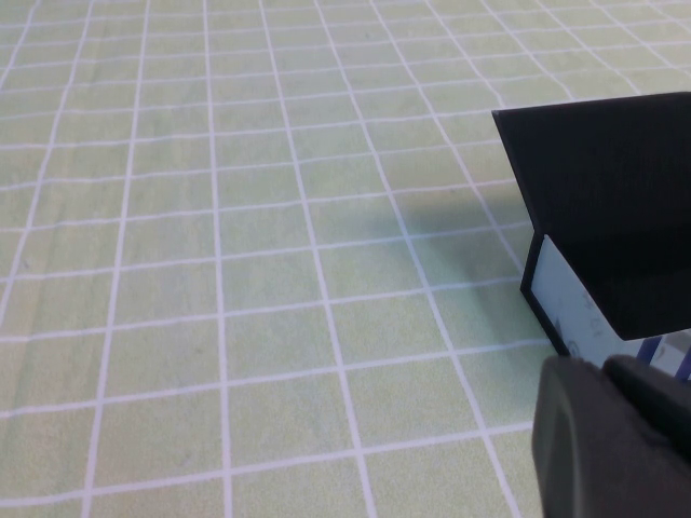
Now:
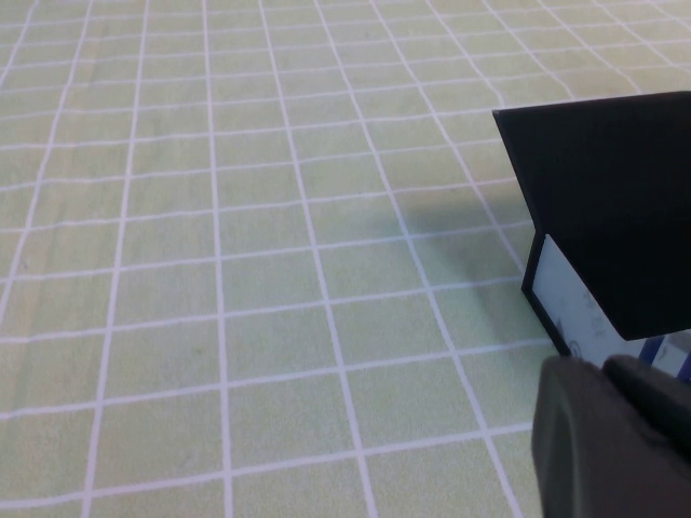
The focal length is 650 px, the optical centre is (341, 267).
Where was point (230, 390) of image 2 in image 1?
[230, 389]
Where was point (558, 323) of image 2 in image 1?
[557, 323]
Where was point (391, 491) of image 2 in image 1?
[390, 490]
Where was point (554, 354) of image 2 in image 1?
[553, 354]
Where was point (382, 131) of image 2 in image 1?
[382, 131]
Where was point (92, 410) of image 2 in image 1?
[92, 409]
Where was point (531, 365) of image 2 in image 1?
[530, 365]
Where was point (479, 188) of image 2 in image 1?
[479, 189]
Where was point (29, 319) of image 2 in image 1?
[30, 319]
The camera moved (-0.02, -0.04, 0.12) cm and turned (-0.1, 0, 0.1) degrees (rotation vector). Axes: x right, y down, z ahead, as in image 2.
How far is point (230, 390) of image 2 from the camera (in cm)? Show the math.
Match in image 1: (230, 389)
Lens distortion: small
With the camera's turn undone = (230, 389) rotated by (0.1, 0, -0.1) degrees = (230, 388)
Disparity in y = 388 - 390 = -2 px, too small to triangulate
Estimated depth ≈ 28.6 cm
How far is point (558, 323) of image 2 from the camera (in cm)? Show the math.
Match in image 1: (557, 323)
Lens distortion: small
With the camera's turn undone = (557, 323) rotated by (0.1, 0, -0.1) degrees = (557, 321)
Disparity in y = 321 - 323 = -2 px, too small to triangulate
Estimated depth ≈ 29.2 cm
